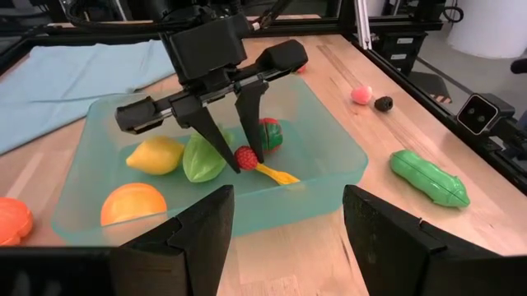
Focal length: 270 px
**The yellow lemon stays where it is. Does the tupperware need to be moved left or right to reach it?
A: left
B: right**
A

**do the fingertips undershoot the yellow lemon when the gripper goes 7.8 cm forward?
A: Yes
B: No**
A

